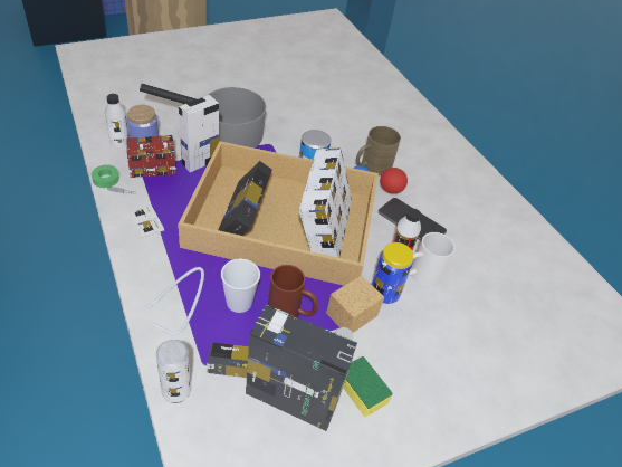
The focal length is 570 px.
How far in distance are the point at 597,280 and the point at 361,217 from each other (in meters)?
0.54

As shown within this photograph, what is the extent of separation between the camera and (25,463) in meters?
1.71

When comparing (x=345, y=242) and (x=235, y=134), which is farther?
(x=235, y=134)

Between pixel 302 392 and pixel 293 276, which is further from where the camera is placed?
pixel 293 276

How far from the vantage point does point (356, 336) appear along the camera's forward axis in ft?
3.77

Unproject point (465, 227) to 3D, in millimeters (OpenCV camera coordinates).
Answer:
(368, -16, 1397)

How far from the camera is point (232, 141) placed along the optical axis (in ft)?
4.78

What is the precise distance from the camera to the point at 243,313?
1.15 metres

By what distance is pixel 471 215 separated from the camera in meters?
1.43

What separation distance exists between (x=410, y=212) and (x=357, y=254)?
0.506ft

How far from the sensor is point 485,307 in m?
1.24

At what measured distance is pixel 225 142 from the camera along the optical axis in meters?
1.40

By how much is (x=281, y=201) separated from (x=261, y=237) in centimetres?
13.0

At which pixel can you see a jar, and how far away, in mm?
(142, 122), 1389 mm

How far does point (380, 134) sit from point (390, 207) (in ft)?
0.69

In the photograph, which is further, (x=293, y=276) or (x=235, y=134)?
(x=235, y=134)

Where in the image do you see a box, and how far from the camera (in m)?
[354,304], 1.117 m

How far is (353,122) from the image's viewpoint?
1.64 m

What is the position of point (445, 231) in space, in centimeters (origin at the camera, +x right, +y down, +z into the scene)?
(31.4, -0.5, 136.7)
